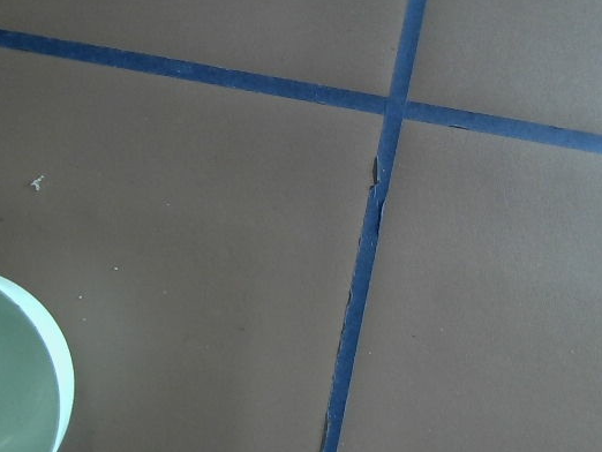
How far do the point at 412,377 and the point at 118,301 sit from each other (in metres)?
0.174

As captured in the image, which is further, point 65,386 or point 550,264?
point 550,264

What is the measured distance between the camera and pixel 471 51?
0.295 m

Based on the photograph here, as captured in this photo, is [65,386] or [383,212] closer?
[65,386]

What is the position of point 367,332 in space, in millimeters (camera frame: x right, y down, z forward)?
(38, 61, 302)

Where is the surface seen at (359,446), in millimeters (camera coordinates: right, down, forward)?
(34, 127, 304)

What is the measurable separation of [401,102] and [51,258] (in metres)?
0.217

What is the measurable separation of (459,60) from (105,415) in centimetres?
28.4

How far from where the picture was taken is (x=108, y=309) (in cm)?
30.4

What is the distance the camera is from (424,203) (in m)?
0.298

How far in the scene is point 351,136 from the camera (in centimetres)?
29.8

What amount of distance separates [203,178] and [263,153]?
36 mm

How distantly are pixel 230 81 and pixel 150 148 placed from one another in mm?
58

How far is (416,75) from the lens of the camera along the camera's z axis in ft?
0.971

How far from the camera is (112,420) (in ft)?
1.004

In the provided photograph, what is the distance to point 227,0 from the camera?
296 mm

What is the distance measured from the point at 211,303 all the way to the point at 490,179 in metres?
0.171

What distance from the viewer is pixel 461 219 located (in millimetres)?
298

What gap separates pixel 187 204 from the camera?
30.0 centimetres

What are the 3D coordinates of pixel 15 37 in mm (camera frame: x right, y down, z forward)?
(-160, -106, 298)
